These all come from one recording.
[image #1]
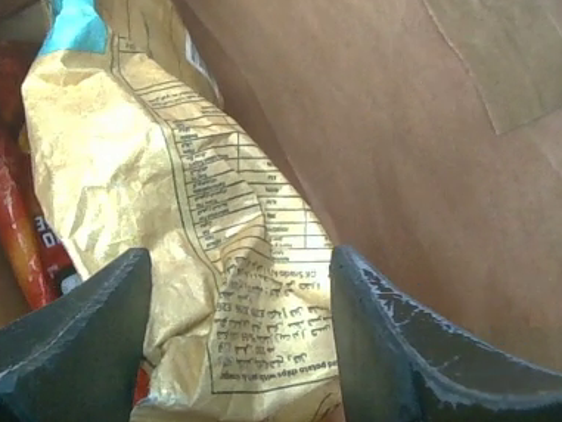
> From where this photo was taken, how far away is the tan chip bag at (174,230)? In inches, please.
6.0 inches
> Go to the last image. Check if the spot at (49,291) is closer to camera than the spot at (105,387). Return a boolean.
False
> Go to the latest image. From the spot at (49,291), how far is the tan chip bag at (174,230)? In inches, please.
4.9 inches
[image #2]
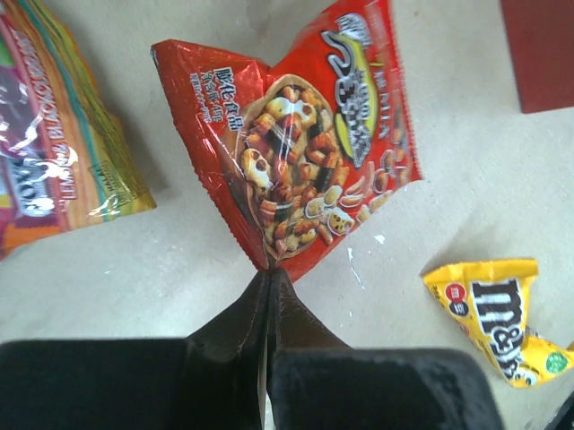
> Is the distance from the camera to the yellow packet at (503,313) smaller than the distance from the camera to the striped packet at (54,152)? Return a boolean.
False
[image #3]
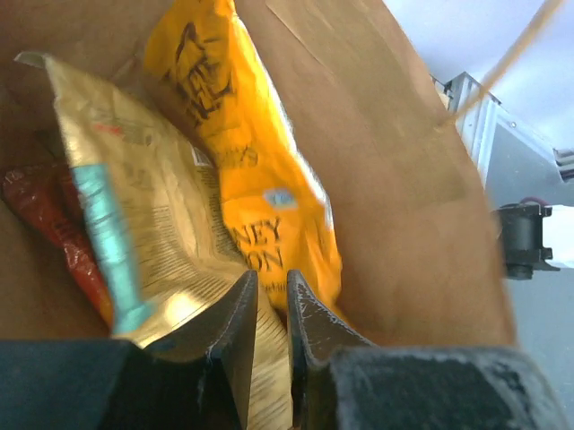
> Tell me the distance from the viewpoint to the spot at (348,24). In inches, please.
8.2 inches
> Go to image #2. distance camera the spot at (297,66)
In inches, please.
4.7 inches
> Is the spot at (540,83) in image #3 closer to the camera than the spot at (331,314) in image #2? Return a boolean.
False
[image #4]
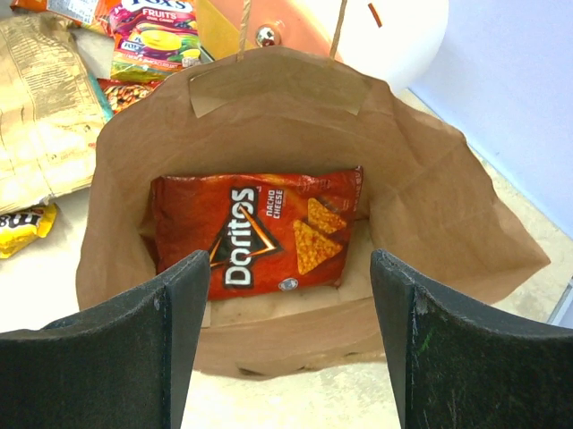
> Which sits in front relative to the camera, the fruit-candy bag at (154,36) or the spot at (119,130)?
The spot at (119,130)
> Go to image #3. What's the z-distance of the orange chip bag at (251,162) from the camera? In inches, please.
11.1 inches
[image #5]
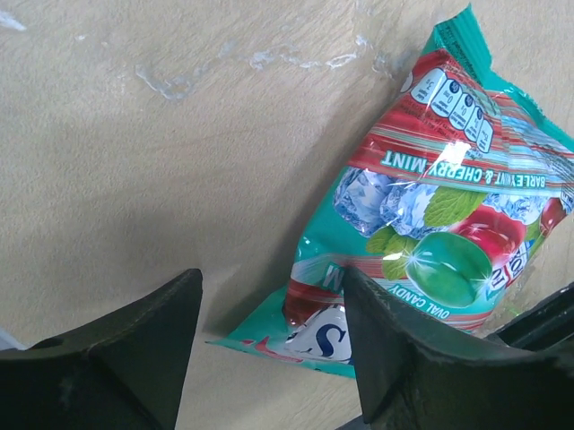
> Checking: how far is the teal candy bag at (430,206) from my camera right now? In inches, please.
5.4 inches
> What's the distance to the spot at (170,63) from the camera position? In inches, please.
4.7 inches
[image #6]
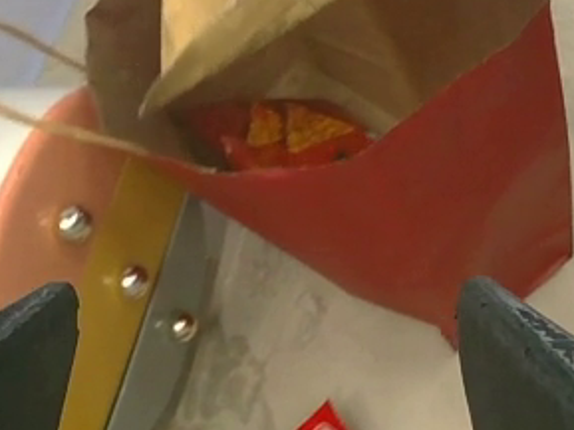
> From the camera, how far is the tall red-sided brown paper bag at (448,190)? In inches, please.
15.4 inches
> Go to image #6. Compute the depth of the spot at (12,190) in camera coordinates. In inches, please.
15.9 inches
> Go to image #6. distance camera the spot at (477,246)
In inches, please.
17.7 inches
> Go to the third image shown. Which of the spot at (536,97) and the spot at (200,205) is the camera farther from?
The spot at (536,97)
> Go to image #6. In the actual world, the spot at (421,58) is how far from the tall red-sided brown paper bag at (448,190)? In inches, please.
6.8 inches
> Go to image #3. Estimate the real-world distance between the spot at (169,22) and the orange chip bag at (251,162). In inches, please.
4.8 inches
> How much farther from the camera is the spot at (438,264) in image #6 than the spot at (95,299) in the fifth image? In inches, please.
11.4 inches
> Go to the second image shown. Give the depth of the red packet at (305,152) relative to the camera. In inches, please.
4.9 inches
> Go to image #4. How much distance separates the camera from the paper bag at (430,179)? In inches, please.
13.0 inches
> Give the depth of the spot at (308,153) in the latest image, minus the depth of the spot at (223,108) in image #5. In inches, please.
17.6 inches
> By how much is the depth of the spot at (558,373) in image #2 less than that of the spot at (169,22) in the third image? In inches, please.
1.5 inches
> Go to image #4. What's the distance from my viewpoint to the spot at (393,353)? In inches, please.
4.6 inches
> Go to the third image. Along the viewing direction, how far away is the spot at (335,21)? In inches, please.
8.3 inches
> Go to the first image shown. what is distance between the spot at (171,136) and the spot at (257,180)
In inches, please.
1.2 inches
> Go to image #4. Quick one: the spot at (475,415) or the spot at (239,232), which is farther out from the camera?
The spot at (239,232)
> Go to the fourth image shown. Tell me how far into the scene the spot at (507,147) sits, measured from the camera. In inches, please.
22.1 inches
